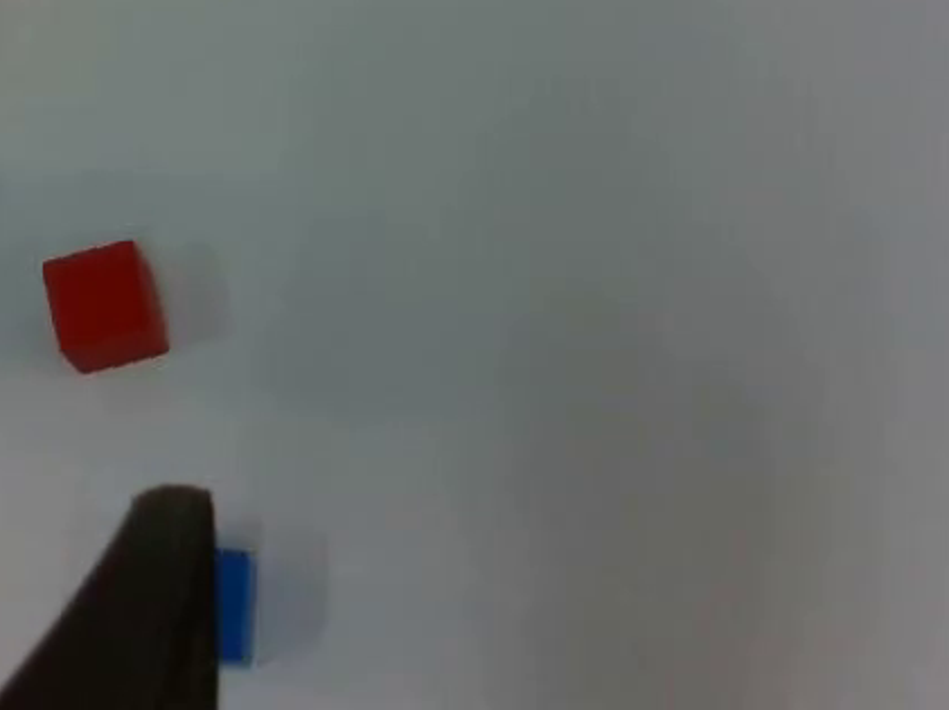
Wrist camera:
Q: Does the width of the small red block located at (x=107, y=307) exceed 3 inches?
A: no
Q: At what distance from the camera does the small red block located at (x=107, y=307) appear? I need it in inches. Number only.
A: 16.0
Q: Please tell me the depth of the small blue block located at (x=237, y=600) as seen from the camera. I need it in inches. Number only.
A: 14.5
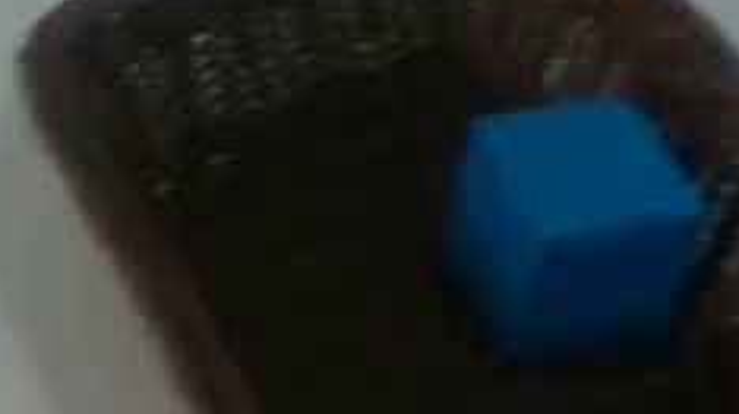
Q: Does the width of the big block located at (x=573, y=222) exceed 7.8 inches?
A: no
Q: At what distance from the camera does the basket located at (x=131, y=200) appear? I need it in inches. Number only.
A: 20.9
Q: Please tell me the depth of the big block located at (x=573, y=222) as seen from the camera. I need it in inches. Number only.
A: 20.4
